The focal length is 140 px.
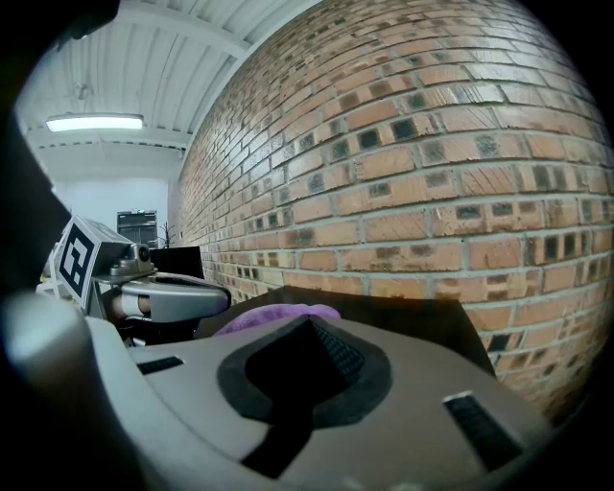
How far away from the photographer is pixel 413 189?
0.696 feet

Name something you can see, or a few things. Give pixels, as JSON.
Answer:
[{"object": "cloth", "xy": [278, 315]}]

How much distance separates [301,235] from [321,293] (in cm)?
15.4

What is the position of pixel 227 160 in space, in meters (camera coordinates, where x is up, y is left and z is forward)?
(0.407, 0.404, 0.613)

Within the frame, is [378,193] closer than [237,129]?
Yes

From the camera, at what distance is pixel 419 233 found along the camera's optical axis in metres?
0.215

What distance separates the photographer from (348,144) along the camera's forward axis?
27.1 centimetres

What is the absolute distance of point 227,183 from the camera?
619mm

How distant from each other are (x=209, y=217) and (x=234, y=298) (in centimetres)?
53.4

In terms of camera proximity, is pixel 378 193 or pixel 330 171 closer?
pixel 378 193

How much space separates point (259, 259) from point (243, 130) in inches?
22.45

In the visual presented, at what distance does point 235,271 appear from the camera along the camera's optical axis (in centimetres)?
63.5

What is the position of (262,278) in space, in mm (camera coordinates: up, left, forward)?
(-133, 167, 502)

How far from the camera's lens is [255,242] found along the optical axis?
504 millimetres

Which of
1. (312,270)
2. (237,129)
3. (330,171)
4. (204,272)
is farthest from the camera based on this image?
(204,272)

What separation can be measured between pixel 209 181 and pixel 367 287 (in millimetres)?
1044

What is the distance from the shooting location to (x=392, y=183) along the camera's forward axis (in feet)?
0.765

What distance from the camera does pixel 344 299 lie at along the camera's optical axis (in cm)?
27.9
